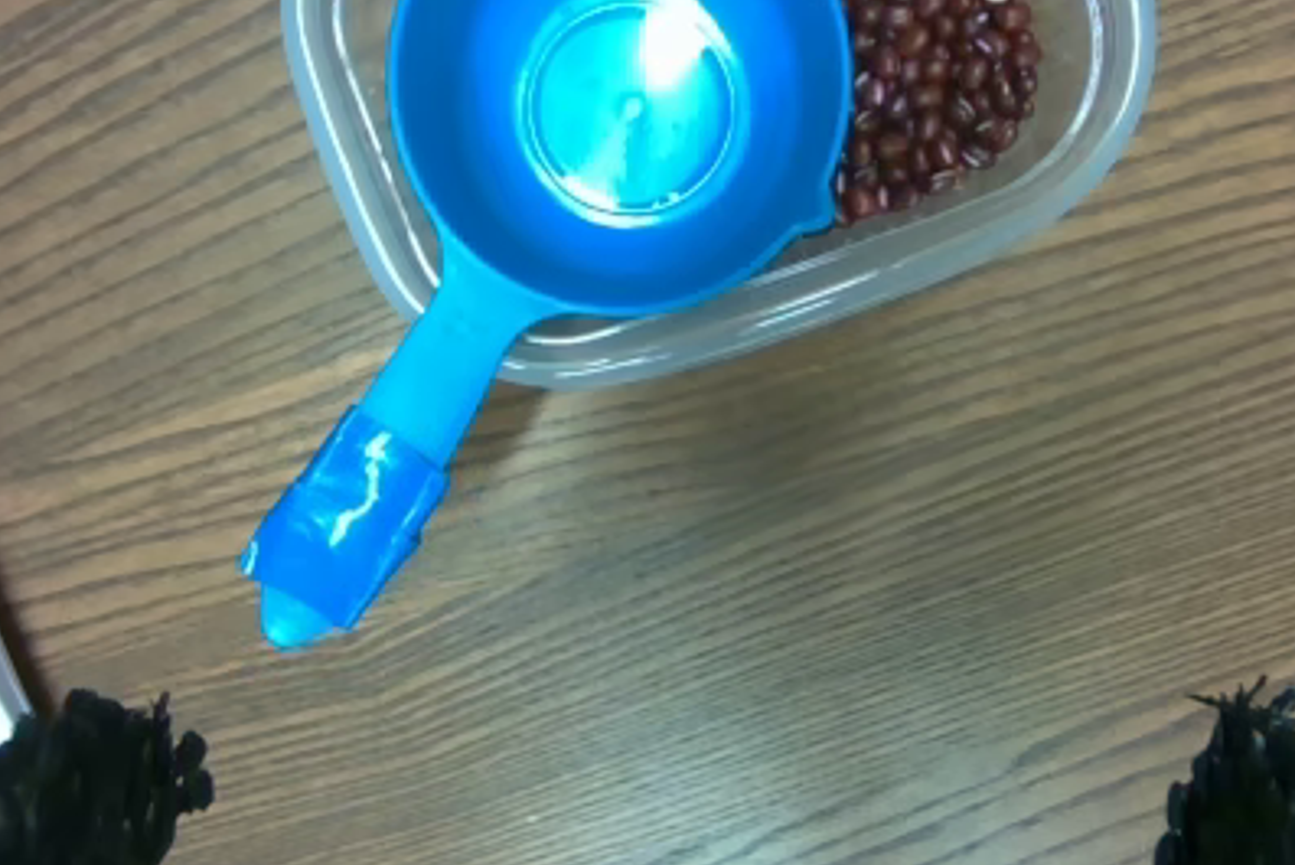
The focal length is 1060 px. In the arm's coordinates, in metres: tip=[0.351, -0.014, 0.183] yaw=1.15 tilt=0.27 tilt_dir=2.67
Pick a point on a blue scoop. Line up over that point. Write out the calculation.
Blue scoop: at (621, 37)
Where the gripper would land: (682, 401)
Error right in the image ≈ -0.012 m
Error up in the image ≈ 0.086 m
Image right, in the arm's axes = (cos(yaw), sin(yaw)) = (cos(1.15), sin(1.15)) = (0.408, 0.913)
Image up, in the arm's axes = (-sin(yaw), cos(yaw)) = (-0.913, 0.408)
Move = error right × image right + error up × image up = -0.012 × (0.408, 0.913) + 0.086 × (-0.913, 0.408) = (-0.083, 0.024) m
Goal = tip + move = (0.351, -0.014) + (-0.083, 0.024) = (0.268, 0.010) m
Distance to move = √((-0.083)² + 0.024²) = 0.086 m
Lined up already (within 0.02 m)? 0.086 ≥ 0.02, so no
